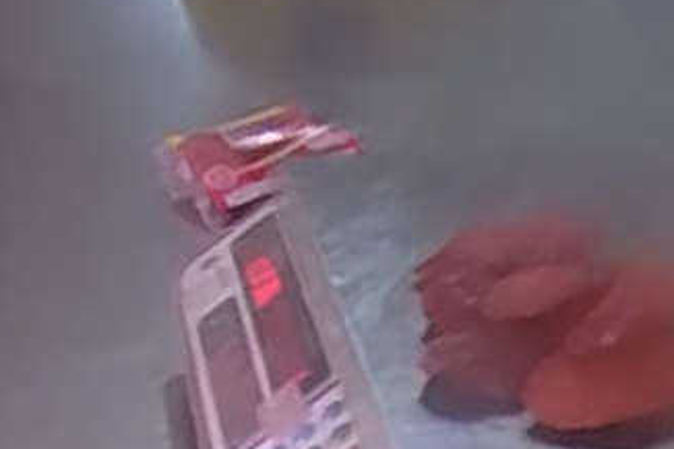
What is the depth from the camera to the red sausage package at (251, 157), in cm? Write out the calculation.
Edges: (188, 220), (346, 128)
Physical size across the line of sight ~ 14.1 cm
Apparent size = sqrt((346 - 188)**2 + (220 - 128)**2) = 183 px
Focal length ~ 1430 px
Distance = focal length * physical size / apparent size = 1430 * 14.1 / 183 = 110.2 cm
